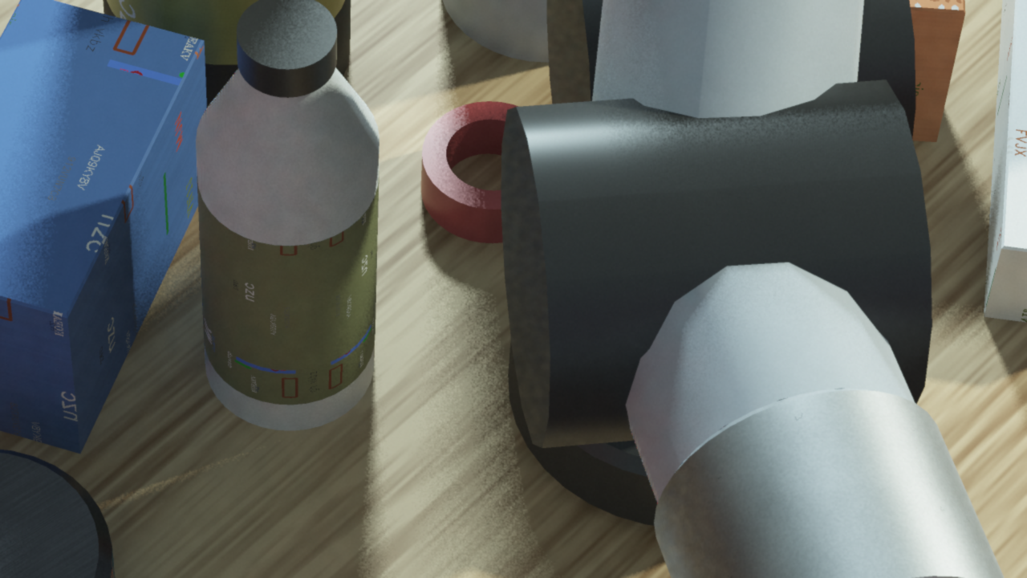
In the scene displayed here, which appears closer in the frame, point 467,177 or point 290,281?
point 290,281

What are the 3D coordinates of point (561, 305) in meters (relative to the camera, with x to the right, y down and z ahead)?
(0.012, 0.004, 0.832)

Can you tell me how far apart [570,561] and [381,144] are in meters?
0.18

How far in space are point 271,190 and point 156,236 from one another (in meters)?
0.12

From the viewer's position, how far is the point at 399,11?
126.3 centimetres

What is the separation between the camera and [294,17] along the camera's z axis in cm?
103.5

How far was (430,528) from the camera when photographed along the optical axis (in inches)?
44.39

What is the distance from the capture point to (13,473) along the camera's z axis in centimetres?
109.1

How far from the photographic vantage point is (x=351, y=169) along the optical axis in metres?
1.06

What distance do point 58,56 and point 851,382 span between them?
1.349ft

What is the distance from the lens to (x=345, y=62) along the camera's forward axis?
1.24m

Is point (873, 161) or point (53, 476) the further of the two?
point (53, 476)

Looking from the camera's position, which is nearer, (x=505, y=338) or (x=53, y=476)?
(x=53, y=476)

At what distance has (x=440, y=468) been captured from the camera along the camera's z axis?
3.747 feet

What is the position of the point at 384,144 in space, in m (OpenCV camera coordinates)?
(-0.046, -0.051, 1.225)

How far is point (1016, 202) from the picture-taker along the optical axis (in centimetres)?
117.0

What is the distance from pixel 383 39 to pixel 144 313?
0.15 m

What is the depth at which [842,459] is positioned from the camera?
0.80 meters

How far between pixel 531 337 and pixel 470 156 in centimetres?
35.9

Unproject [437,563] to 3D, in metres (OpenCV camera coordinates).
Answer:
(-0.025, 0.089, 1.119)

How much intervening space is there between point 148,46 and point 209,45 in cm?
4.1

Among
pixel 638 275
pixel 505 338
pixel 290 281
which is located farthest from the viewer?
pixel 505 338

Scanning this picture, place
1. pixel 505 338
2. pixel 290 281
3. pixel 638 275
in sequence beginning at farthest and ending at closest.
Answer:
pixel 505 338
pixel 290 281
pixel 638 275
